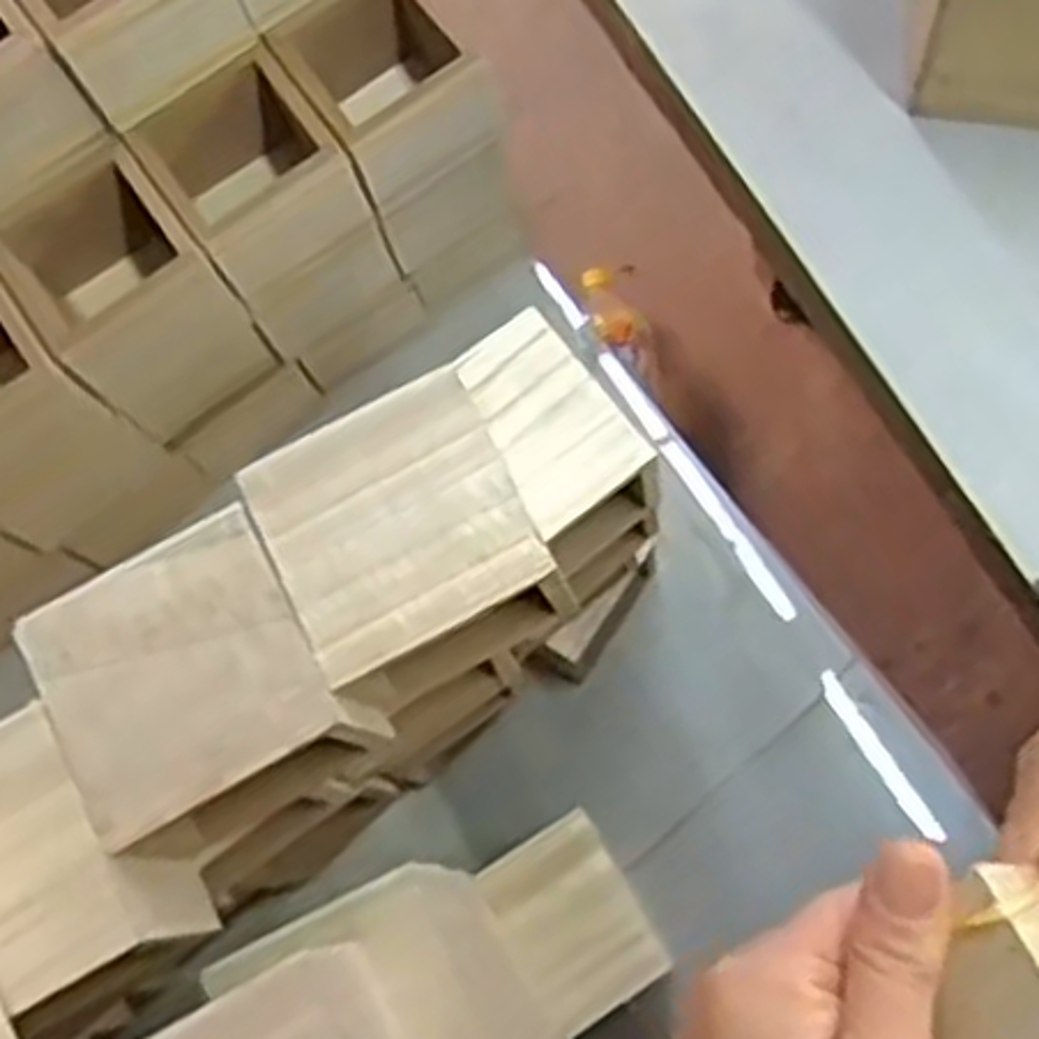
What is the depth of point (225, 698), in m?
0.507
